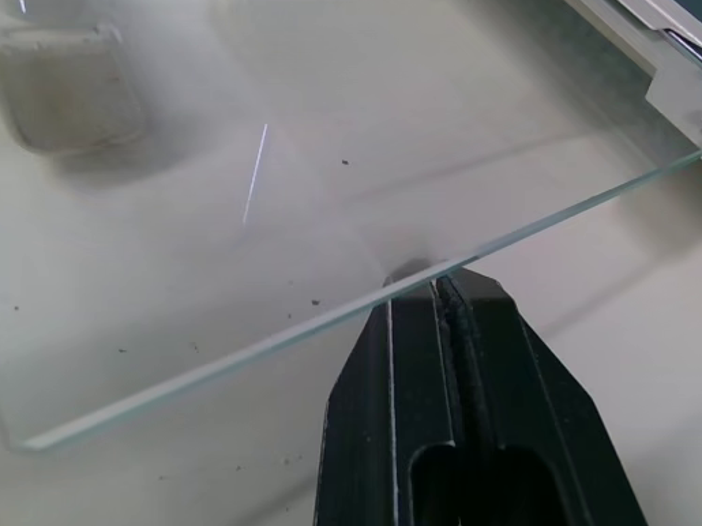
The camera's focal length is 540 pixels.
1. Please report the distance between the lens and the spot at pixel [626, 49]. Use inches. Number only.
5
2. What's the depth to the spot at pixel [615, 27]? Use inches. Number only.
5
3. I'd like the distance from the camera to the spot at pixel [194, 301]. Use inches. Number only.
4
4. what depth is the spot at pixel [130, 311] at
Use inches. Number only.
4
